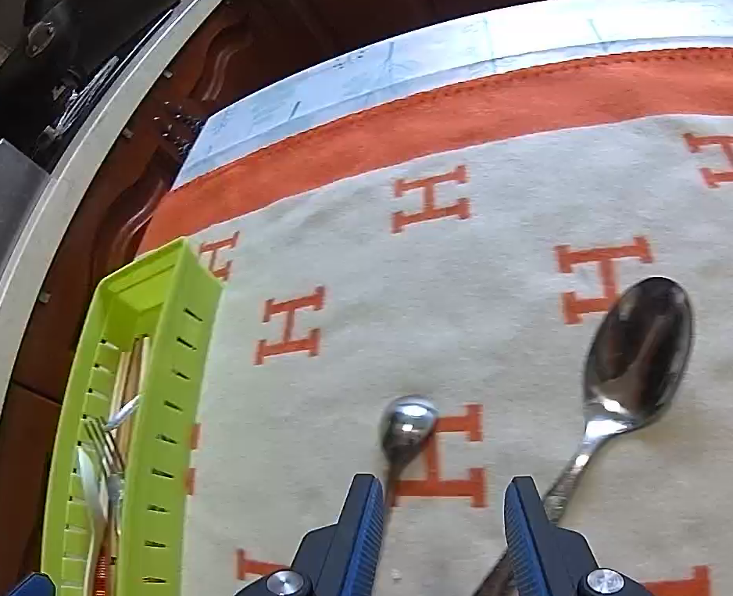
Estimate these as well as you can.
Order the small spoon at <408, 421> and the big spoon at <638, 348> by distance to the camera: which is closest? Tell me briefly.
The big spoon is the nearer one.
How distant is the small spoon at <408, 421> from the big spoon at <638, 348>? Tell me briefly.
It comes to 10.4 cm.
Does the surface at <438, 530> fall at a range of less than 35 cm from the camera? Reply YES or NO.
YES
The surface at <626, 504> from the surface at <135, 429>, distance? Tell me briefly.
approx 24.4 cm
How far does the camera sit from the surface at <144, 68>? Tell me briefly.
Approximately 55.8 cm.
